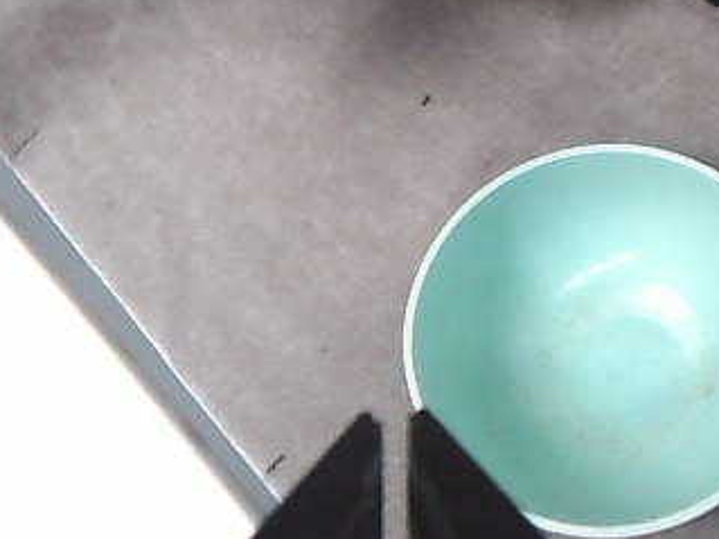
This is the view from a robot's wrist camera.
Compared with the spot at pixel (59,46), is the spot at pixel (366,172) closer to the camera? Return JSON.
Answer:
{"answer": true}
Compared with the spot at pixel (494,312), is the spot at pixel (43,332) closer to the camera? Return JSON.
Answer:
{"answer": false}
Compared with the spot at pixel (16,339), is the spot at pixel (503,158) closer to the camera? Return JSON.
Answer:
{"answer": true}
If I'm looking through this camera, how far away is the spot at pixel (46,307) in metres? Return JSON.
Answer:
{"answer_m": 0.46}
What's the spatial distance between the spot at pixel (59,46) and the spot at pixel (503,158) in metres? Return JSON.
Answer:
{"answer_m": 0.26}
